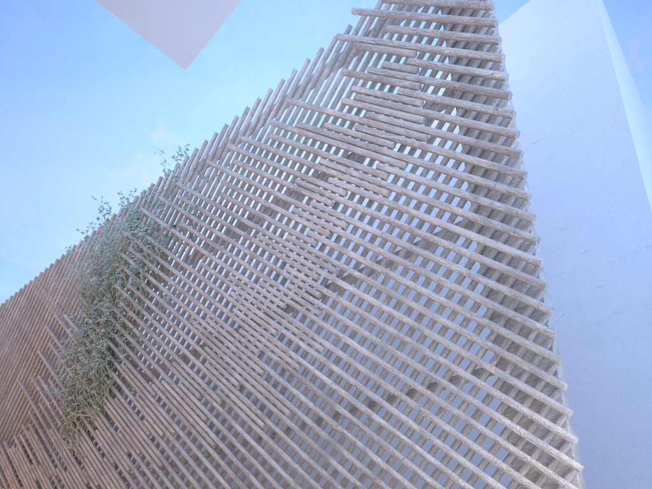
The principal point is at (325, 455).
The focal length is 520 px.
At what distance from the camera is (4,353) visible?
5.66 metres

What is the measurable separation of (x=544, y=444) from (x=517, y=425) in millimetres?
138

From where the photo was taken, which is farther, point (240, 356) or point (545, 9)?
point (545, 9)

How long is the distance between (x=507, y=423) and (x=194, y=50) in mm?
2947

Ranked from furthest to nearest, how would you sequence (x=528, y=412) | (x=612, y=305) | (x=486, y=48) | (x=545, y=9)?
(x=545, y=9) → (x=612, y=305) → (x=486, y=48) → (x=528, y=412)

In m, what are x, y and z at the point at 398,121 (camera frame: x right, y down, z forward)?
(0.39, -1.79, 2.81)

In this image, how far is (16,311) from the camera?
18.6 feet

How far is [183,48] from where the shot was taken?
314 centimetres

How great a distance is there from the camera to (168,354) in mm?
3825

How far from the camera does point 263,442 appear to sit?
3.09 m

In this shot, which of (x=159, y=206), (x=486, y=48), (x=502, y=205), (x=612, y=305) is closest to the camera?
(x=502, y=205)

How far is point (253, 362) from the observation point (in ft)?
10.4

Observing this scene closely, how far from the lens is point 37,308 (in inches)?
212

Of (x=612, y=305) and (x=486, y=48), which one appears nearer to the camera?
(x=486, y=48)

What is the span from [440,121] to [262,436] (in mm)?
1905

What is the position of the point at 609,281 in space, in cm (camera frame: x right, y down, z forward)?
(161, -99, 298)

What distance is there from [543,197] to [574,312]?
0.84 metres

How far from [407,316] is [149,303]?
2.25 metres

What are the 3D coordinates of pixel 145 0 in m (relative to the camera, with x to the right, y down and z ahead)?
(-0.99, -2.50, 2.88)

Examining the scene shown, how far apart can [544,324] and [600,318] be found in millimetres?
1008

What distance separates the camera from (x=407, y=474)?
3.73 metres

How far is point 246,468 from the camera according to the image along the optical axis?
3058mm
